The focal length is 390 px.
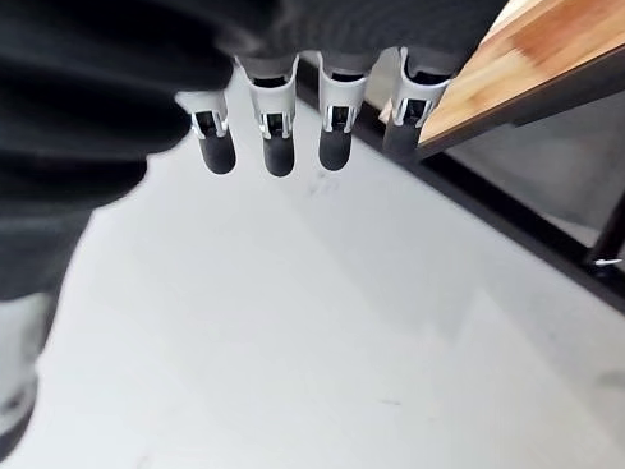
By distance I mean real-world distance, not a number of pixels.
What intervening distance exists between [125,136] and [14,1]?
0.081ft

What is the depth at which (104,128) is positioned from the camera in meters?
0.061

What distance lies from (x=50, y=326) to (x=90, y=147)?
75mm

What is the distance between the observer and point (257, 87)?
0.129 metres

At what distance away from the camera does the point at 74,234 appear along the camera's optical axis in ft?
0.292

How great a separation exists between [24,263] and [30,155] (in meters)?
0.035

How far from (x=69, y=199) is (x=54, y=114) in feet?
0.089

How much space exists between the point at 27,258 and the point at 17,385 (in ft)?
0.162

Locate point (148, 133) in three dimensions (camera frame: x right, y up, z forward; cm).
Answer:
(-3.1, 1.9, 6.9)

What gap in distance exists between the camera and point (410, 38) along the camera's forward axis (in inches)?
3.05

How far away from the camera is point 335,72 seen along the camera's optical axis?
12.4 centimetres

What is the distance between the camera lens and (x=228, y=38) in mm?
63

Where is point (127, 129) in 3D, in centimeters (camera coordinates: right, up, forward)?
(-3.2, 1.8, 6.3)

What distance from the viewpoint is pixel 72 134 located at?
57 mm

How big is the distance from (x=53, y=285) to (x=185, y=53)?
2.87 inches

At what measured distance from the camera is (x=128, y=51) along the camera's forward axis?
2.12 inches

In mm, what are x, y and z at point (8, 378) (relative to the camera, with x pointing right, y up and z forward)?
(-85, -41, 101)

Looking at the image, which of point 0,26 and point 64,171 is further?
point 64,171

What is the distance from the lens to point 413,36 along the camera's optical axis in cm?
7.6
